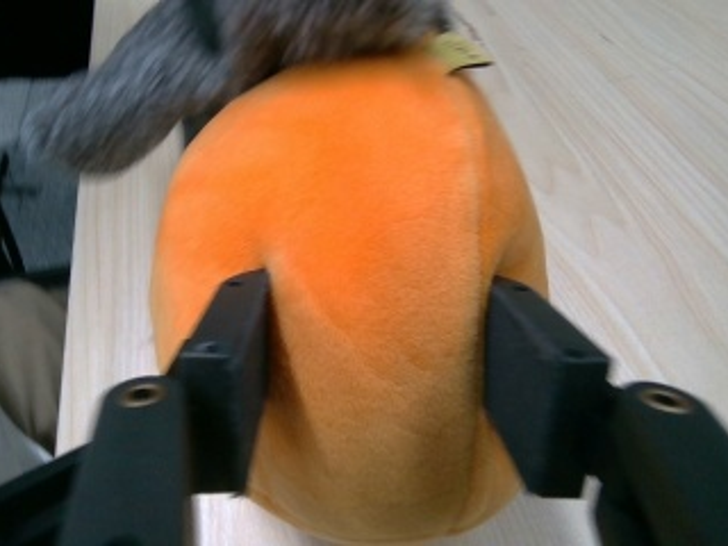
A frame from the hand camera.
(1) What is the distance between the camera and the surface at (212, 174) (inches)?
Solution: 4.1in
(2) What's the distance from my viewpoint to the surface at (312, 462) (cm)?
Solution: 8.9cm
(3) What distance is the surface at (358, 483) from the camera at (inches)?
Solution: 3.5in
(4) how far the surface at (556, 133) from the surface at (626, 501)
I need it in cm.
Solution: 25.5cm
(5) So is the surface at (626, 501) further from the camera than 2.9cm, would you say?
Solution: Yes
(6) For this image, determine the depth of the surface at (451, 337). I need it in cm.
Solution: 8.7cm
